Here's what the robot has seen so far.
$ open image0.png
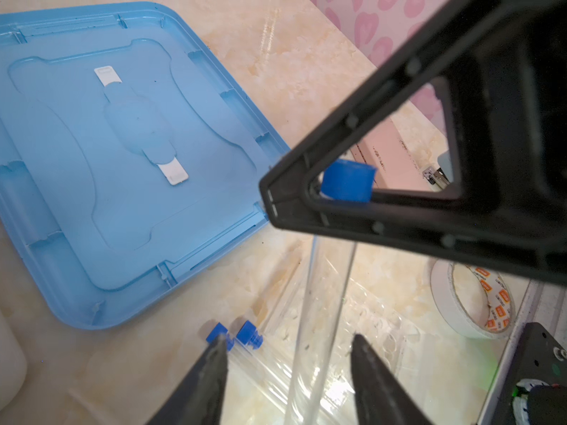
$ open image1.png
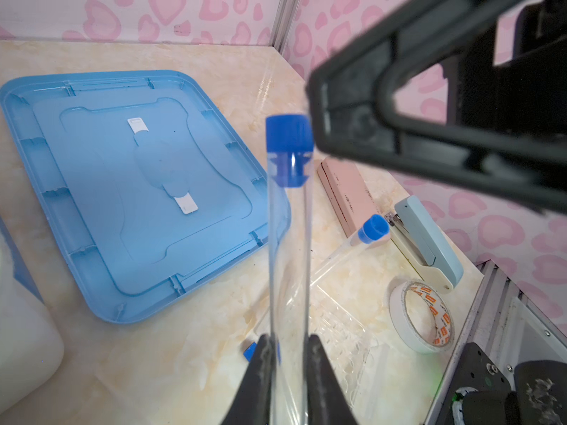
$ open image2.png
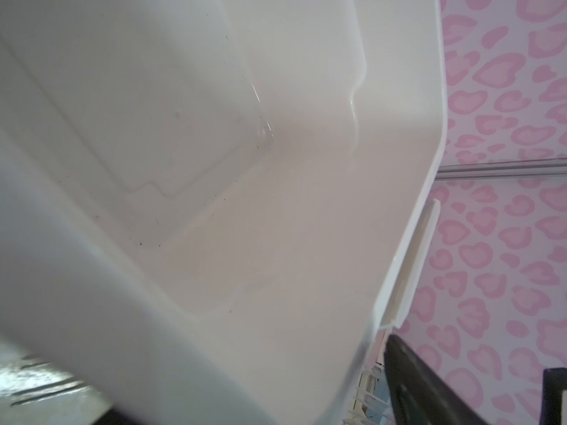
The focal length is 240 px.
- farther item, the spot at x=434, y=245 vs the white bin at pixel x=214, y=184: the spot at x=434, y=245
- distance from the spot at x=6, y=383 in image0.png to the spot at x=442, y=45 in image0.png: 0.249 metres
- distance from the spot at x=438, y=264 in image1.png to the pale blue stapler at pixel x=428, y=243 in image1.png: 0.034 metres
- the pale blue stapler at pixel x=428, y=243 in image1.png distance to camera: 0.369 metres
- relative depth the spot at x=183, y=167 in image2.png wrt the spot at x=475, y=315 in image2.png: -0.362 metres
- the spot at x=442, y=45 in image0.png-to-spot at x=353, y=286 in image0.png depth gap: 0.203 metres
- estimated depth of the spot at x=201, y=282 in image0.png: 0.214 metres
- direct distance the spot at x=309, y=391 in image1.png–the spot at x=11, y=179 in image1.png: 0.356 metres
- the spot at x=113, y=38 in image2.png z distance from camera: 0.173 metres
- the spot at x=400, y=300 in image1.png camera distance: 0.325 metres
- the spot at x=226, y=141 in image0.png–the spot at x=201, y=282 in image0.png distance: 0.149 metres
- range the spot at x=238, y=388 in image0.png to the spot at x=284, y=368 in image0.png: 0.039 metres
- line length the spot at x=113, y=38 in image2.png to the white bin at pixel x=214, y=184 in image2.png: 0.125 metres
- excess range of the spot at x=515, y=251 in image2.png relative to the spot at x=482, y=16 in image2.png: 0.191 metres
